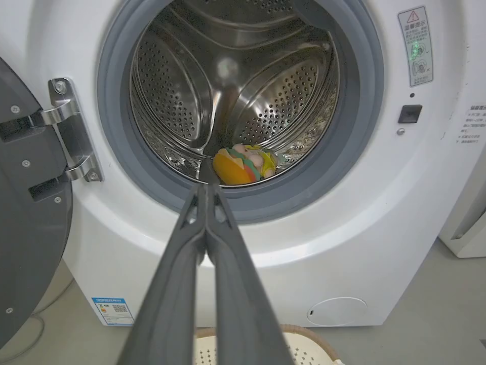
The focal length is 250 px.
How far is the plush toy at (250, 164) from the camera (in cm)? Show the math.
True size ≈ 16.2 cm
Endpoints: (212, 164), (276, 164)
Size in the image = 276 − 212 = 64 px
Distance from the camera = focal length × true size ÷ size in the image = 250 × 16.2 ÷ 64 = 63.3 cm
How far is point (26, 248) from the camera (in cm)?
29.2
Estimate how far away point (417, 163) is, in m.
0.311
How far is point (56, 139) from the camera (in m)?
0.293
